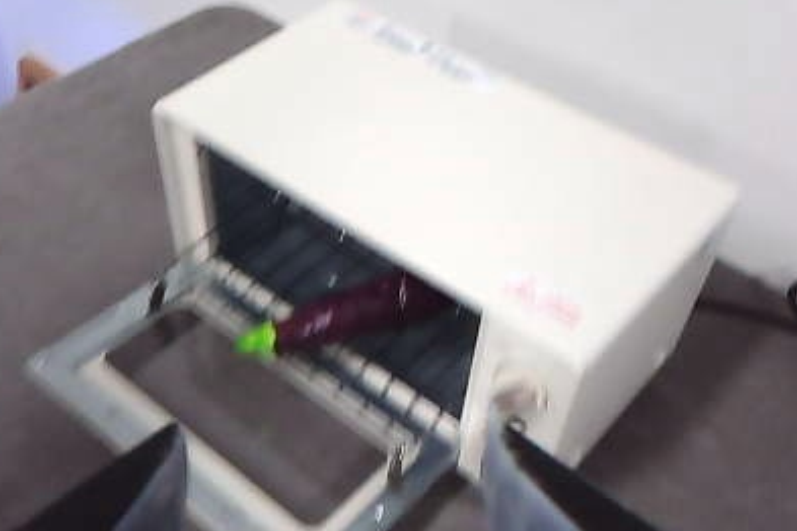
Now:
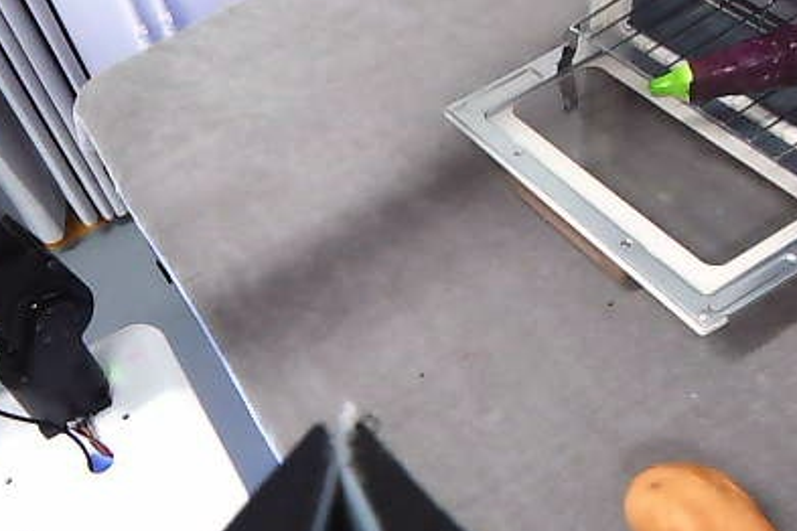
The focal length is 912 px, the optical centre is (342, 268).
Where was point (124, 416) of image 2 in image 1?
out of view
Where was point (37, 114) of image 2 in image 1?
out of view
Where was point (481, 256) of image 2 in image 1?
out of view
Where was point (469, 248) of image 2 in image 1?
hidden
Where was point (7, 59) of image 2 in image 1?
out of view
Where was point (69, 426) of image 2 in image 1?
out of view
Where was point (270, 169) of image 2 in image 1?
out of view
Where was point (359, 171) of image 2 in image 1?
out of view
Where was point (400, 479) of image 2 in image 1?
on the gripper
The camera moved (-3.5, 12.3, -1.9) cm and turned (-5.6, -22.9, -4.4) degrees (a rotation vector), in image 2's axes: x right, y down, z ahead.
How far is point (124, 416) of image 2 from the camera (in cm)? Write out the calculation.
In image 1: out of view, so can't triangulate
Estimated depth ≈ 67.4 cm
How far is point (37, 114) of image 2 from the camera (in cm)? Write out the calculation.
In image 1: out of view, so can't triangulate
Estimated depth ≈ 165.6 cm
